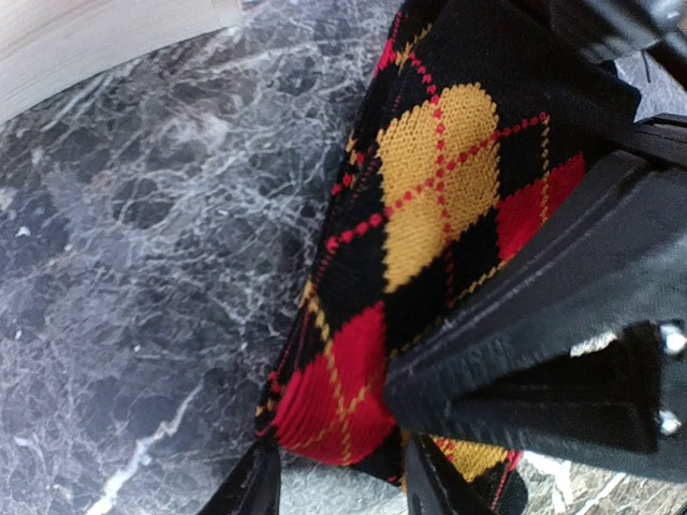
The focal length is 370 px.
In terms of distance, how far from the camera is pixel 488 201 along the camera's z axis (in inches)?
3.58

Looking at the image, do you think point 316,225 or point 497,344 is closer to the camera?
point 497,344

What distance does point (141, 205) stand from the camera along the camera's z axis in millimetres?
94

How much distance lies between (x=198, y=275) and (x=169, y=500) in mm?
81

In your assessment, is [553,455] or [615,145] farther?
[615,145]

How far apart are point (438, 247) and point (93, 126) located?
0.107 metres

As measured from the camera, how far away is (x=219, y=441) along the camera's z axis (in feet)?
0.325

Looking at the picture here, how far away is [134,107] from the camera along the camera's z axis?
0.303 ft

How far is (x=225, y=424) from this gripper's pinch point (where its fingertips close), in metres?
0.036

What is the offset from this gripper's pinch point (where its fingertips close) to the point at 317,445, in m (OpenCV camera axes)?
(-0.007, -0.007, -0.008)

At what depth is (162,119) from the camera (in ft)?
0.306

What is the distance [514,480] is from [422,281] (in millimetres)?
81

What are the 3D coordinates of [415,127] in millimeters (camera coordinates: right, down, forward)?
(20, -32, 85)

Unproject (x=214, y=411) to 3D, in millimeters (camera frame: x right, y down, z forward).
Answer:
(-35, 45, 99)

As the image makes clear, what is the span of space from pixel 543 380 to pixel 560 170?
0.197ft

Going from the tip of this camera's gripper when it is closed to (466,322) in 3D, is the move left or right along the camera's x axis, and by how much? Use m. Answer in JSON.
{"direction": "right", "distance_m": 0.025}

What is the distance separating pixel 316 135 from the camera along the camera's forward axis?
0.317 ft

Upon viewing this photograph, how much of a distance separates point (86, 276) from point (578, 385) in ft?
0.451

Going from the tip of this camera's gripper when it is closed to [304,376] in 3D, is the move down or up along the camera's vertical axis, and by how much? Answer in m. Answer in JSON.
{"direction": "up", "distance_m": 0.026}

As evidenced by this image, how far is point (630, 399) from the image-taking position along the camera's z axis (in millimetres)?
62

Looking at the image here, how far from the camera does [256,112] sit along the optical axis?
9.5 centimetres

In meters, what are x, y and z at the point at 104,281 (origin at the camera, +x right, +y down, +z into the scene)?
(-0.068, 0.007, 0.094)

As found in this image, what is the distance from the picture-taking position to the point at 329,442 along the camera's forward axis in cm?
8.5

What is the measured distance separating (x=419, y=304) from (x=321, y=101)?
6.1 cm
